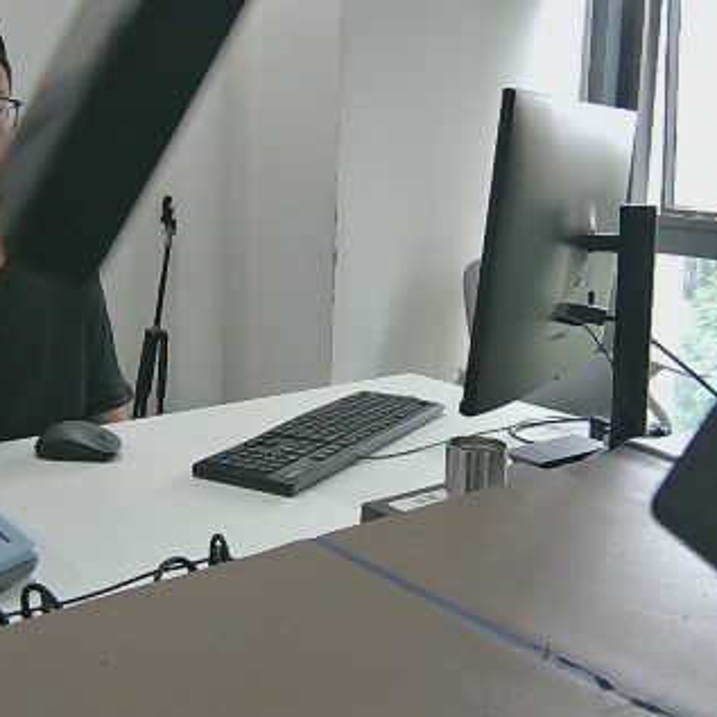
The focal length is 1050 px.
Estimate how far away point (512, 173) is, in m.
0.992
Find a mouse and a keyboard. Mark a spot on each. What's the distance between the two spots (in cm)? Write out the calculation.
Mouse: at (73, 439), depth ≈ 129.9 cm
Keyboard: at (295, 455), depth ≈ 128.6 cm
Gap in the image plane ≈ 27.4 cm
Depth gap = 129.9 − 128.6 = 1.3 cm
Total distance = √(gap in the image plane² + depth gap²) = √(27.4² + 1.3²) = 27.4 cm
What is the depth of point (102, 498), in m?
1.159
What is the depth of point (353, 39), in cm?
238.5
